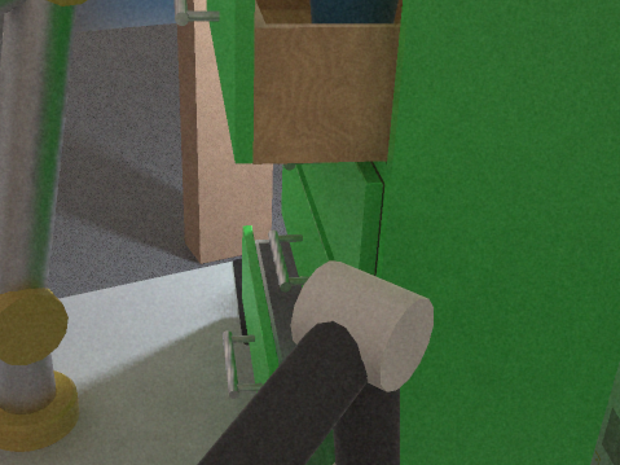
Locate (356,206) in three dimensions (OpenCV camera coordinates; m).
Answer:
(0.034, -0.019, 0.596)

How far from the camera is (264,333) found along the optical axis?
0.838 m

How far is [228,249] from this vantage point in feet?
8.996

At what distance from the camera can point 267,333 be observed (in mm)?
838

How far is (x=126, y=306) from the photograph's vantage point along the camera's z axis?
1.092 m

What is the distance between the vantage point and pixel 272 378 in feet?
1.417

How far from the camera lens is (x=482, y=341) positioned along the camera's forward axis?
2.032ft

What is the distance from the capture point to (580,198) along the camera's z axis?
57.1 cm

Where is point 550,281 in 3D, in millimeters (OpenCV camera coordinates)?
(176, 36, 602)

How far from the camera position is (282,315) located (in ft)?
3.475

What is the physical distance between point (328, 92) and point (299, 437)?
227 mm

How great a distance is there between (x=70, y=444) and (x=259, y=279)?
27.0 cm

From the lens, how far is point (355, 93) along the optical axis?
0.533 meters

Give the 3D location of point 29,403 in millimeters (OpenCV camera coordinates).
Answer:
(-291, 177, 842)
